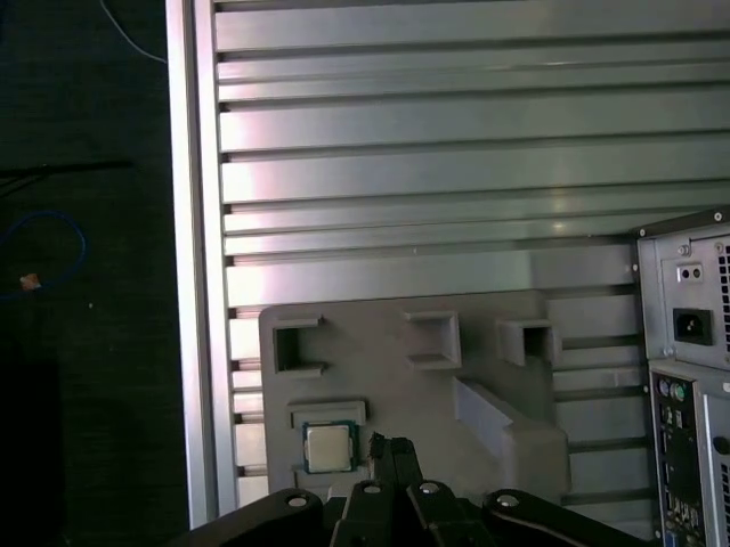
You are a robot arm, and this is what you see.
Say how far pixel (x=115, y=172) is from pixel (x=658, y=415). Measure in m. roughly 1.299 metres
Which sits further from the lens, pixel (x=16, y=259) or pixel (x=658, y=415)? pixel (x=16, y=259)
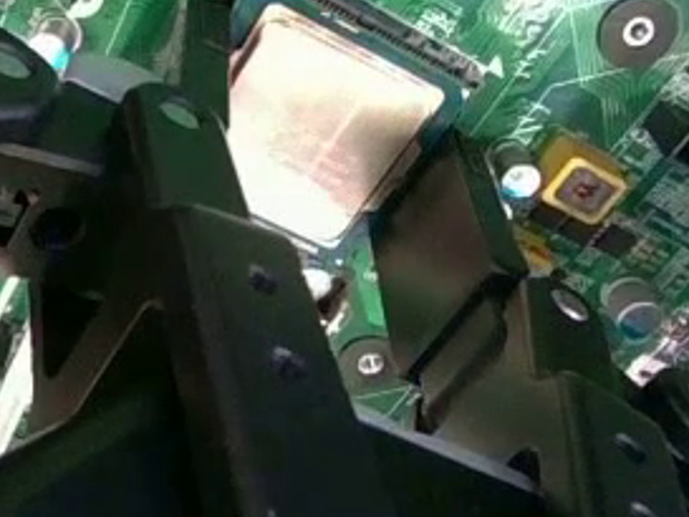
Say how far pixel (x=617, y=505) is from pixel (x=71, y=490). Measure in m. roughly 0.047 metres
Which sits further from the lens, pixel (x=405, y=8) or pixel (x=71, y=490)? pixel (x=405, y=8)
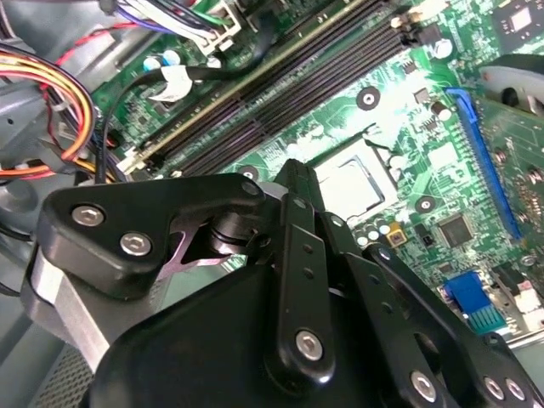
Say how far pixel (x=226, y=179) is from pixel (x=38, y=390). Measure in m. roughly 0.171 metres
Which sits further from the lens, pixel (x=348, y=47) or pixel (x=371, y=175)? pixel (x=371, y=175)
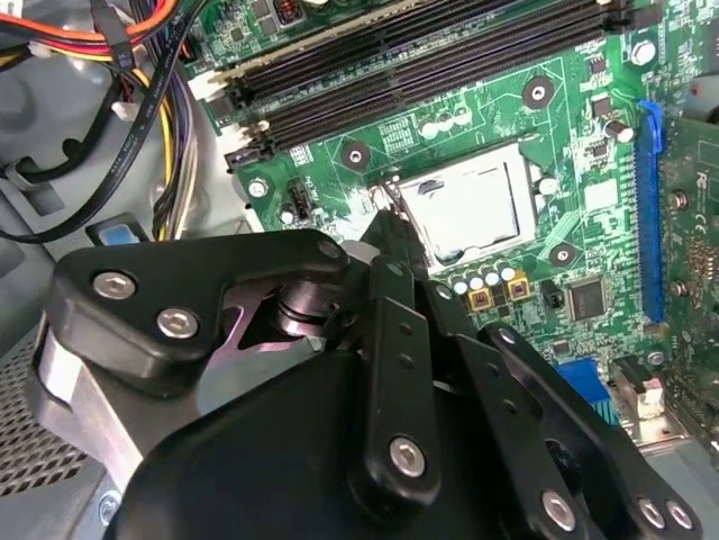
Say how far pixel (x=699, y=48) is from pixel (x=649, y=516). Measure in m. roughly 0.172 metres
Which sits further from the lens, pixel (x=252, y=236) or pixel (x=164, y=479)? pixel (x=252, y=236)
